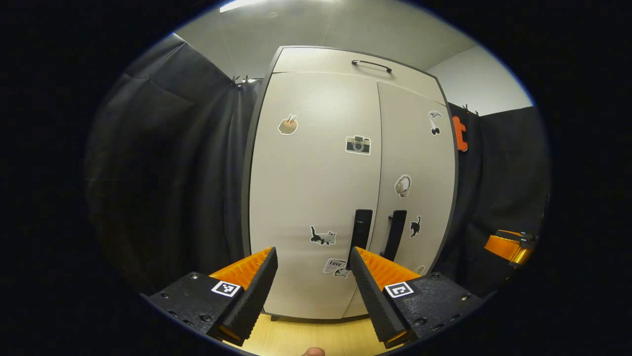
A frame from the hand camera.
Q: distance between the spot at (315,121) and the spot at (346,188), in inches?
6.5 in
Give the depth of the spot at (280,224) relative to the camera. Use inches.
12.1 in
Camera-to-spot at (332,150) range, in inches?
12.1 in
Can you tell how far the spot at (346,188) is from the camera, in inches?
12.2 in
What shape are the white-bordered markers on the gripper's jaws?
The markers are square.
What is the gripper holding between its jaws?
The gripper isn't holding anything; its jaws are open and empty.
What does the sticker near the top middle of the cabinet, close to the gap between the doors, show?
A camera
